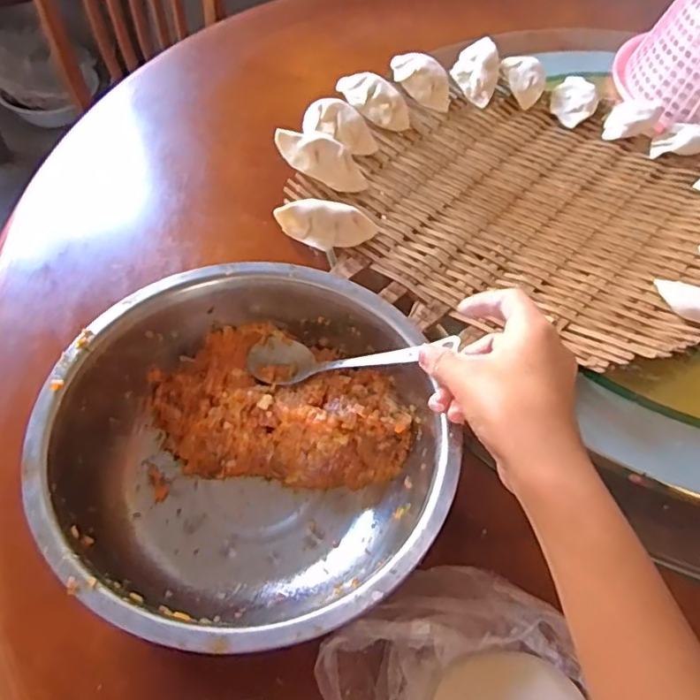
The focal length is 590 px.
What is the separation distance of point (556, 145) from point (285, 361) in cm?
35.0

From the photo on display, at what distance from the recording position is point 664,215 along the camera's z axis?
0.503m

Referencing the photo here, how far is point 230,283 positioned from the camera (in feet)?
1.283

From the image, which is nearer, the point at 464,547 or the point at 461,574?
the point at 461,574

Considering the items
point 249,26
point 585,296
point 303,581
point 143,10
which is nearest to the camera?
point 303,581

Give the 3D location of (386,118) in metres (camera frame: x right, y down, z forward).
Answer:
(0.034, -0.212, 0.538)

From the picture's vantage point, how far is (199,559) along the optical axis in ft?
1.187

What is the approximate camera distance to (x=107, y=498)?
0.355 m

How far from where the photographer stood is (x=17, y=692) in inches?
12.65

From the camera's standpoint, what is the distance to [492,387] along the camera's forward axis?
278mm

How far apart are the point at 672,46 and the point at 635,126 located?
117 millimetres

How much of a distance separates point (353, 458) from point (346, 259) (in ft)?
0.485

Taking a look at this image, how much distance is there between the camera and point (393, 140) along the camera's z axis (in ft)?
1.753

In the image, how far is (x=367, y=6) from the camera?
832mm

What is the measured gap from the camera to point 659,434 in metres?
0.401

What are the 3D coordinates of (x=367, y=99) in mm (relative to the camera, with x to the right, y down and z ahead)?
(16, -229, 537)

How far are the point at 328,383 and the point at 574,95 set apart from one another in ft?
1.346

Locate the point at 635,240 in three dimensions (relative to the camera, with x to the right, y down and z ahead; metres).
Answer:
(0.234, -0.089, 0.481)

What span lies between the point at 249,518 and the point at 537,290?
0.867ft

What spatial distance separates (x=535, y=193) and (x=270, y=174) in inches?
10.25

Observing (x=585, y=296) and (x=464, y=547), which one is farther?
(x=585, y=296)

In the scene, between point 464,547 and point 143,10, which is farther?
point 143,10

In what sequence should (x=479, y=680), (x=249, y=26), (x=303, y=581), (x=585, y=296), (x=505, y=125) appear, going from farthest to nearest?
(x=249, y=26)
(x=505, y=125)
(x=585, y=296)
(x=303, y=581)
(x=479, y=680)
